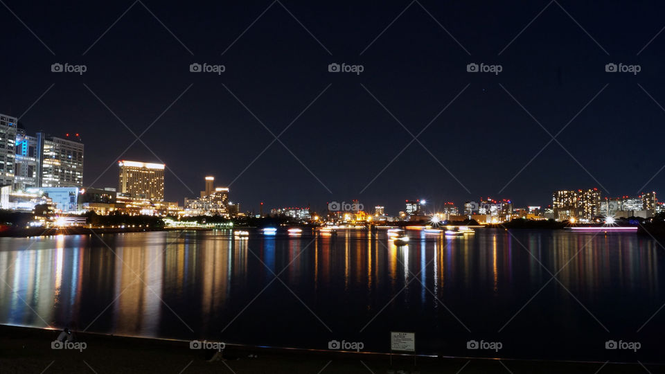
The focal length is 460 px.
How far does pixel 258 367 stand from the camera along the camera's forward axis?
8.44 meters

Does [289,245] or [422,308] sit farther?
[289,245]

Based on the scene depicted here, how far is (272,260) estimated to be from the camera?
134 ft

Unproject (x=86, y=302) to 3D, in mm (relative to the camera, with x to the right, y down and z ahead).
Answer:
(-10825, 5070, 20281)

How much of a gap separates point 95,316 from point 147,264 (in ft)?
60.3

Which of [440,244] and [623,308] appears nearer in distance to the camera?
[623,308]

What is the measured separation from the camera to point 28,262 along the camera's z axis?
1406 inches

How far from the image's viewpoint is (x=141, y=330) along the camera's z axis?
15.2 m

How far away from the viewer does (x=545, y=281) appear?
92.1 ft

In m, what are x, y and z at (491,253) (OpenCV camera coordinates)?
(16.53, 6.95, 47.97)

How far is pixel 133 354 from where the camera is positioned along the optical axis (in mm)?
9148

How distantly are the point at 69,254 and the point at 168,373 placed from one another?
42.0 meters

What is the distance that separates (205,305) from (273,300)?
3026 millimetres

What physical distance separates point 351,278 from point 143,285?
11.9 meters

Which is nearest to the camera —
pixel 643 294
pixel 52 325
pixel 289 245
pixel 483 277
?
pixel 52 325

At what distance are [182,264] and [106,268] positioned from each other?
534 centimetres

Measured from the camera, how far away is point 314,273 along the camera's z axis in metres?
31.4

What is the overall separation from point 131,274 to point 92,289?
572cm

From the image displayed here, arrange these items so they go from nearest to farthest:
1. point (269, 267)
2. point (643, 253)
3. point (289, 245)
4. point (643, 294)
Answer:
1. point (643, 294)
2. point (269, 267)
3. point (643, 253)
4. point (289, 245)

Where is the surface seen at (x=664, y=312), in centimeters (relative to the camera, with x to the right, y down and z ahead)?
(1388, 525, 1928)

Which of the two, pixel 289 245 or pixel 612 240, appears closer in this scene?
pixel 289 245

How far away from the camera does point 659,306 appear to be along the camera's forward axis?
20.6m

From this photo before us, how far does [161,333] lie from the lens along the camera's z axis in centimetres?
1485
